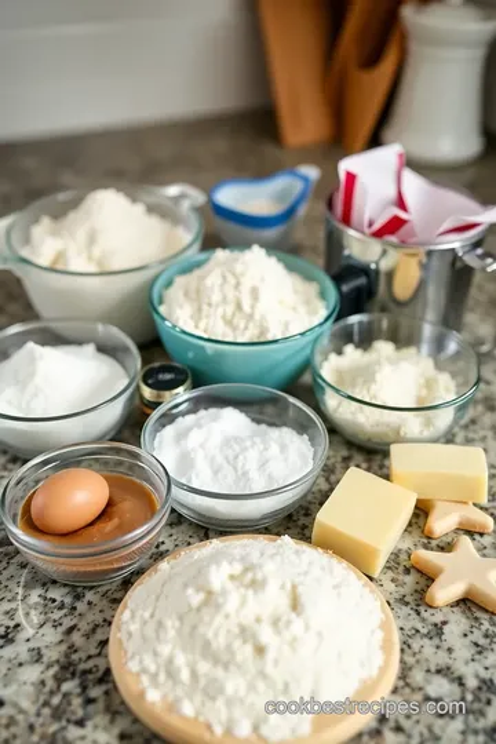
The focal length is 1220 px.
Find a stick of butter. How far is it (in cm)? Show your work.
Pixel: (364, 520)
Edges: (336, 554), (391, 484)
Size in the image = sqrt((391 - 336)**2 + (554 - 484)**2) = 89 px
Physical size ~ 5.4 cm
Distance = focal length * physical size / size in the image = 1220 * 5.4 / 89 = 74.0 cm
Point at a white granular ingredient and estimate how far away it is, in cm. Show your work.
Pixel: (252, 634)
Edges: (123, 639), (379, 628)
Size in the image = sqrt((379 - 123)**2 + (639 - 628)**2) = 256 px
Physical size ~ 13.8 cm
Distance = focal length * physical size / size in the image = 1220 * 13.8 / 256 = 65.8 cm
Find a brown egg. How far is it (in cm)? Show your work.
Pixel: (69, 500)
Edges: (33, 521), (105, 480)
Size in the image = sqrt((105 - 33)**2 + (521 - 480)**2) = 83 px
Physical size ~ 5.0 cm
Distance = focal length * physical size / size in the image = 1220 * 5.0 / 83 = 73.5 cm
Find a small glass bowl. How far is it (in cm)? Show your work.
Pixel: (243, 354)
Edges: (159, 335), (332, 321)
Size in the image = sqrt((332 - 159)**2 + (335 - 321)**2) = 174 px
Physical size ~ 12.2 cm
Distance = focal length * physical size / size in the image = 1220 * 12.2 / 174 = 85.5 cm
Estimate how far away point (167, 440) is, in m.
0.802
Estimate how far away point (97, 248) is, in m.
0.909
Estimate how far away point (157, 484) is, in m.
0.759
